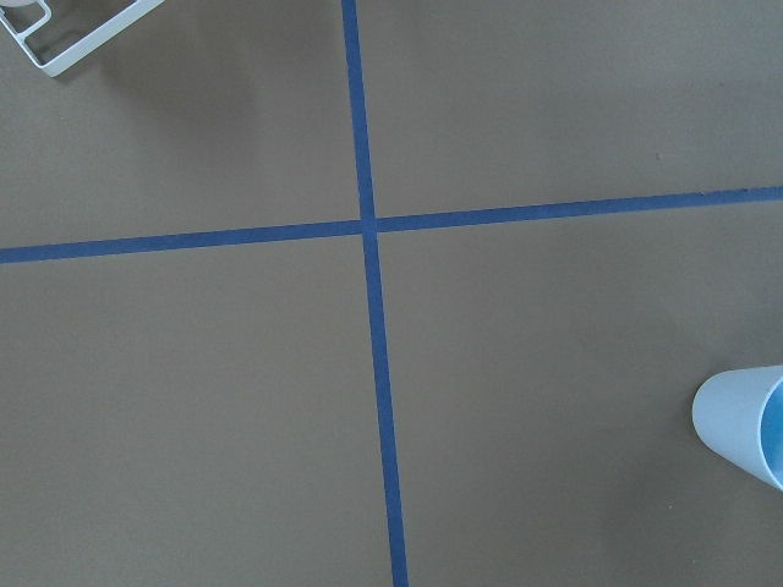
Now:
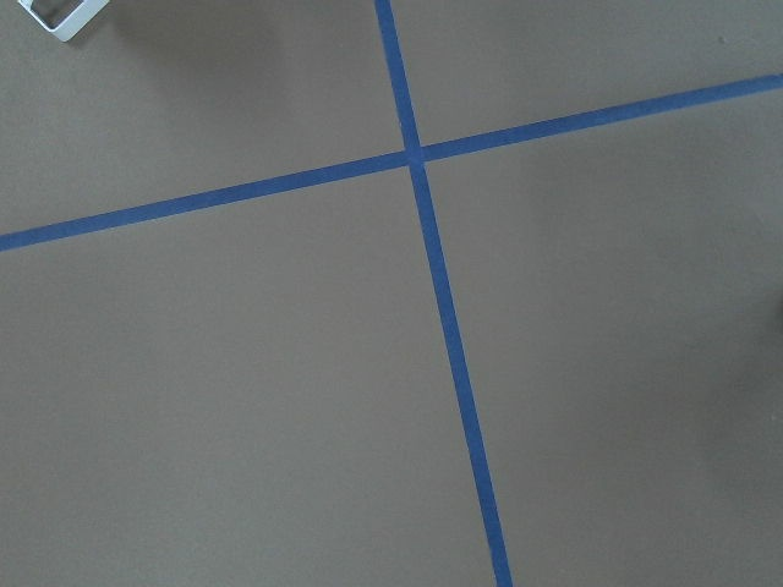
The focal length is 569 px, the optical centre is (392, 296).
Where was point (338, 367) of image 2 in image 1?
[272, 415]
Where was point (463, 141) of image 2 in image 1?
[414, 218]
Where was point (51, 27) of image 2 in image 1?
[42, 63]
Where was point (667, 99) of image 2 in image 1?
[603, 203]
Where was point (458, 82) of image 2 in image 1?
[416, 164]
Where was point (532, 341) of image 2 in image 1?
[458, 411]
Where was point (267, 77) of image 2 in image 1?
[240, 136]
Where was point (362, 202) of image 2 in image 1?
[315, 262]
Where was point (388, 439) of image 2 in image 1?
[311, 490]
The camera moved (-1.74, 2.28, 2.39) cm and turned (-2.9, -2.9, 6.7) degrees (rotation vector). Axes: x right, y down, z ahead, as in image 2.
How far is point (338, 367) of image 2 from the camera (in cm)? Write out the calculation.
Same point in image 1: (272, 415)
Lens distortion: small
Without the rotation = (272, 415) rotated by (2.9, 2.9, -6.7) degrees = (315, 396)
Parallax in y = 396 - 367 = 29 px
Pixels from centre = 396 - 296 = 100 px
Depth = (focal length · move down - pixels from centre · move ahead) / parallax = (569 · 2.28 - 100 · 2.39) / 29 = (1297.32 - 239) / 29 = 1058.32 / 29 = 36.5 cm
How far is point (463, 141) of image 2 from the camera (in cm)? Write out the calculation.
Same point in image 1: (414, 218)
Lens distortion: small
Without the rotation = (414, 218) rotated by (2.9, 2.9, -6.7) degrees = (432, 184)
Parallax in y = 184 - 141 = 43 px
Pixels from centre = 184 - 296 = -112 px
Depth = (focal length · move down - pixels from centre · move ahead) / parallax = (569 · 2.28 - (-112) · 2.39) / 43 = (1297.32 - (-267.68)) / 43 = 1565 / 43 = 36.4 cm
